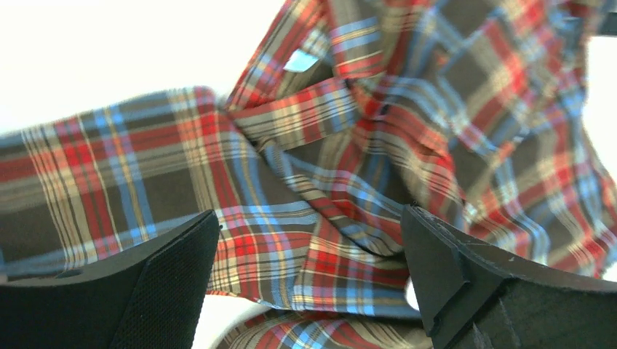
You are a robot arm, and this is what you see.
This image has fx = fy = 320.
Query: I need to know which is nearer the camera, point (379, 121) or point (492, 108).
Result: point (379, 121)
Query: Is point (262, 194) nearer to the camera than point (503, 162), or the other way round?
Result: point (262, 194)
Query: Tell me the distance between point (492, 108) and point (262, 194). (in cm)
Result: about 26.3 centimeters
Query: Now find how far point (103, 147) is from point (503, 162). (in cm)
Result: about 42.2 centimeters
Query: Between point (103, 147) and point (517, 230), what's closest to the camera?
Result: point (103, 147)
